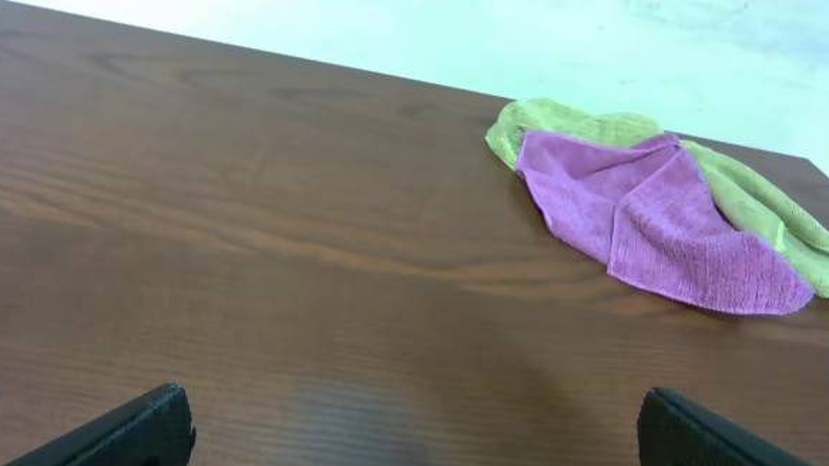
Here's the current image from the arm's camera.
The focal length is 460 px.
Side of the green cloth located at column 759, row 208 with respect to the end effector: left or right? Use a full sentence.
Measured against the claw, the green cloth located at column 759, row 208 lies right.
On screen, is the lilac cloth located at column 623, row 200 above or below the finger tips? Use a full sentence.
In the picture, the lilac cloth located at column 623, row 200 is above the finger tips.
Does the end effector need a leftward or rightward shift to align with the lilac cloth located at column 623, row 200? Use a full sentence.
The lilac cloth located at column 623, row 200 is positioned to the gripper's right.
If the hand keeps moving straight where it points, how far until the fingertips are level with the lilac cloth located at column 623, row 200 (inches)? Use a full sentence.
The forward offset of the lilac cloth located at column 623, row 200 from the gripper's fingertips along the approach axis is 12.2 inches.
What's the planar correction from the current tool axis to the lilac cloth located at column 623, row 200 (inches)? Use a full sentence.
It's 7.2 inches right and 2.0 inches down in the gripper's frame.
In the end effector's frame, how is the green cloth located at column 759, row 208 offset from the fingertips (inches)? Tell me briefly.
You'd move 11.2 inches right, 2.0 inches down and 11.3 inches forward.
